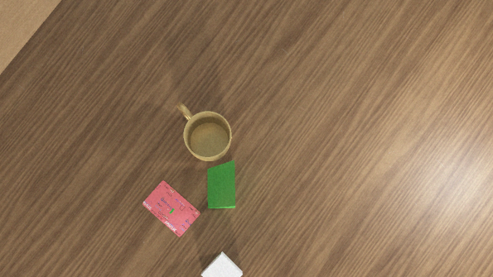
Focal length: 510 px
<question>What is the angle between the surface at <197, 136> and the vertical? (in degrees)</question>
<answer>90</answer>
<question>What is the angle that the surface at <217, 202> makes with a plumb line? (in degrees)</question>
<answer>20</answer>
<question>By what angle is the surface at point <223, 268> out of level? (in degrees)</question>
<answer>0</answer>
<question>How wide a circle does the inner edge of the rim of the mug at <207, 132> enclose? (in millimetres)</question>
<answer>71</answer>
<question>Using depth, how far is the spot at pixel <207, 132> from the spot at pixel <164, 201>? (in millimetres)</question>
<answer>138</answer>
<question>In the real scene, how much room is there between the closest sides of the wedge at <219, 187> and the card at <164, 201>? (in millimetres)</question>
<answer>15</answer>
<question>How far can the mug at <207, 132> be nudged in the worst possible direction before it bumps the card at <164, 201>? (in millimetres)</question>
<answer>66</answer>
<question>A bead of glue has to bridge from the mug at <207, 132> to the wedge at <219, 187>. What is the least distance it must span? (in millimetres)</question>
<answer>11</answer>
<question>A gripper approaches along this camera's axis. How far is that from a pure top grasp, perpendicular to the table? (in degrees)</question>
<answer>9</answer>
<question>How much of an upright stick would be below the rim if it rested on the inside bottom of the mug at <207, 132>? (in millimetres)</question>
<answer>68</answer>
